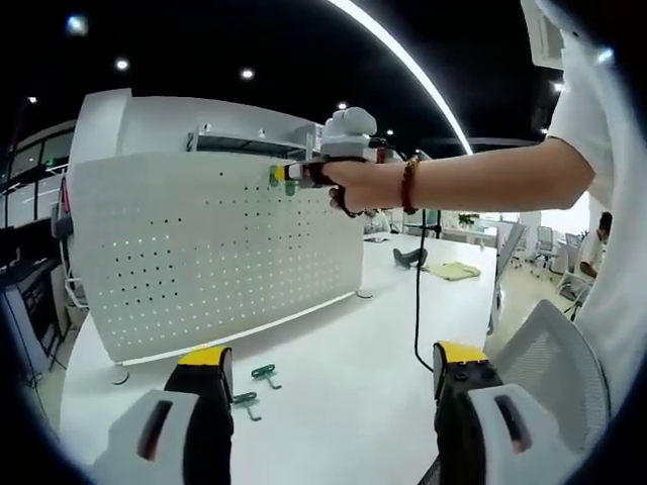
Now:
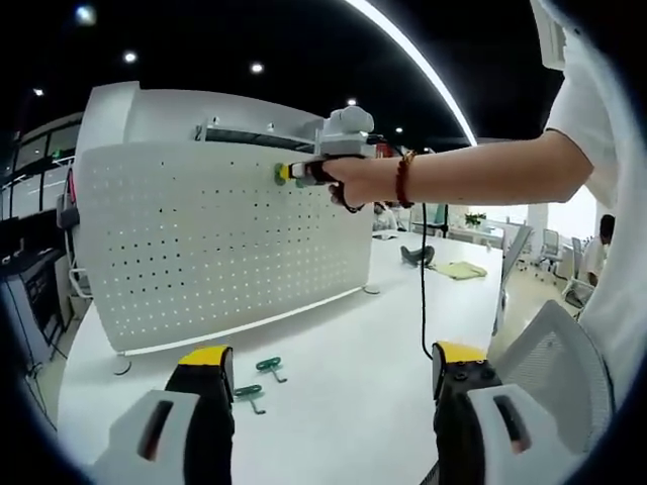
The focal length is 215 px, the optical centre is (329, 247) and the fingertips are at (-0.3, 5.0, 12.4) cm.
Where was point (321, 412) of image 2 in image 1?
[317, 417]
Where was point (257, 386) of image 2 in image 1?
[252, 393]
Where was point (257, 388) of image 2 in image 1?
[252, 395]
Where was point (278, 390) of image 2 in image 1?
[273, 396]
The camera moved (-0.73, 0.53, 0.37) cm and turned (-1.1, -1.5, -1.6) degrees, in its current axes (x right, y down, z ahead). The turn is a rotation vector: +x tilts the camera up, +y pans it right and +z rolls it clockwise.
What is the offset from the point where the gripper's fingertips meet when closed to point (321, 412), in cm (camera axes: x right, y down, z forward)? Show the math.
In image 1: (317, 417)
Lens distortion: too large to triangulate
Depth ≈ 22.6 cm
Right of the camera ≈ -1.0 cm
Down from the camera ≈ 22.3 cm
Offset = (right, down, depth) - fingertips = (-1.0, 22.3, 22.6) - (-0.3, 5.0, 12.4) = (-0.7, 17.3, 10.2) cm
Would closing now pinch that exact spot? no
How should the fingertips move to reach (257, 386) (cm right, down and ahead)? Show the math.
In image 1: (252, 393)
Lens distortion: too large to triangulate
Depth ≈ 24.5 cm
Right of the camera ≈ -10.2 cm
Down from the camera ≈ 19.7 cm
Offset = (right, down, depth) - fingertips = (-10.2, 19.7, 24.5) - (-0.3, 5.0, 12.4) = (-9.9, 14.7, 12.1) cm
Would closing now pinch that exact spot? no
